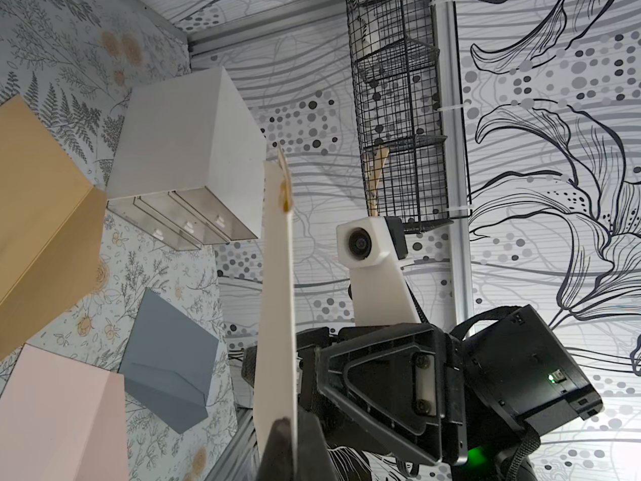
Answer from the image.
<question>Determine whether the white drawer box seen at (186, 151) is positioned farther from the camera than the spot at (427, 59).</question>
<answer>Nope.</answer>
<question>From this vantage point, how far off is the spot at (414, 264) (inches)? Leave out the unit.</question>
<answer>25.4</answer>
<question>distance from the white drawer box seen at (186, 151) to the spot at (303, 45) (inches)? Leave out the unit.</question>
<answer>14.4</answer>
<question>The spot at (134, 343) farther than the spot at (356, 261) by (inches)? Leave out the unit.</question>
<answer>7.5</answer>
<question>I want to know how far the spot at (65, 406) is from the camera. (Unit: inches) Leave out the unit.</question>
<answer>13.2</answer>
